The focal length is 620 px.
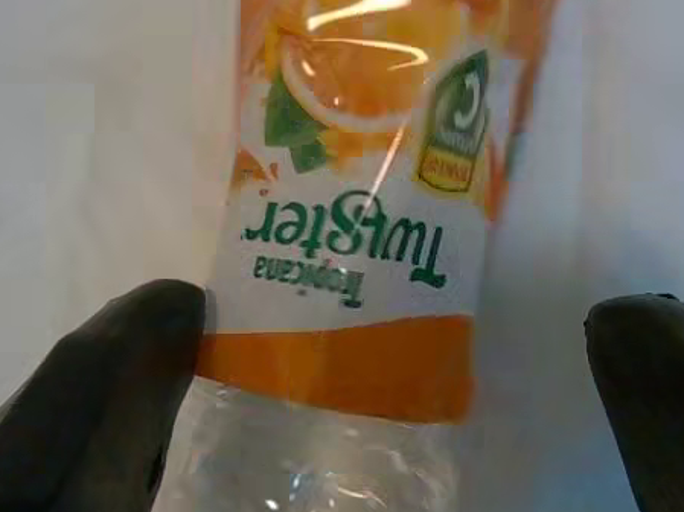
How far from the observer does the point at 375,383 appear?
0.090 m

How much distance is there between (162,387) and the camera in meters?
0.081

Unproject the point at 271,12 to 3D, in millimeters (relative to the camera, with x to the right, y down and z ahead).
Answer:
(-11, -37, 94)

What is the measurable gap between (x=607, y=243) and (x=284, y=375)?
7.6 cm

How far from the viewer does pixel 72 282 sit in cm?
17.4

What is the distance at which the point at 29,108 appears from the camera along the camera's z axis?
0.187 meters

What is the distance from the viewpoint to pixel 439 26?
90mm

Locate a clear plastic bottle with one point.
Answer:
[369, 194]

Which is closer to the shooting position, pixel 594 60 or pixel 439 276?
pixel 439 276

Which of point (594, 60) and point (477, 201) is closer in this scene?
point (477, 201)

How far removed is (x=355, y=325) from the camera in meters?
0.089

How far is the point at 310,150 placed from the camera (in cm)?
9.0

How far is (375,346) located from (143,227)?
99mm

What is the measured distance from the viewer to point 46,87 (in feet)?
0.608

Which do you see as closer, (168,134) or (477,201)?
(477,201)

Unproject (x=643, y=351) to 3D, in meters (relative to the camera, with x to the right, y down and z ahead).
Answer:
(0.041, 0.013, 0.082)

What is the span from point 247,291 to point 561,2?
0.097 metres

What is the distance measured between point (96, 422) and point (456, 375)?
0.055 metres
